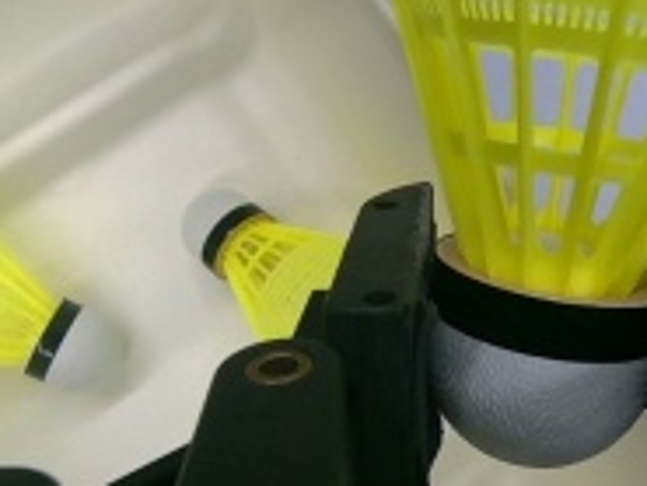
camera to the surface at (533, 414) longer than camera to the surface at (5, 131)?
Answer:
no
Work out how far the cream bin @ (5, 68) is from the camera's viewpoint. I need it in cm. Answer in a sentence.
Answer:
Its depth is about 29.4 centimeters.
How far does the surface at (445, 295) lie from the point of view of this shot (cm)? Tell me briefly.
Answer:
Somewhere near 9.2 centimeters.
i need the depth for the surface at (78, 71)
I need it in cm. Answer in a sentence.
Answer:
The depth is 29.2 centimeters.
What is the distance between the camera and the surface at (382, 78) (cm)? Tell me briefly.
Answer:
Maybe 28.6 centimeters.
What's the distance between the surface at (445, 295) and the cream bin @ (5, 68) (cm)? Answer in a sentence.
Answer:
My estimate is 24.5 centimeters.
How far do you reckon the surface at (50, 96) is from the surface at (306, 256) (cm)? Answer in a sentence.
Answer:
It's about 11.8 centimeters.
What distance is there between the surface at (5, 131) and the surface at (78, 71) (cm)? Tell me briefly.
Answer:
Roughly 3.2 centimeters in a straight line.
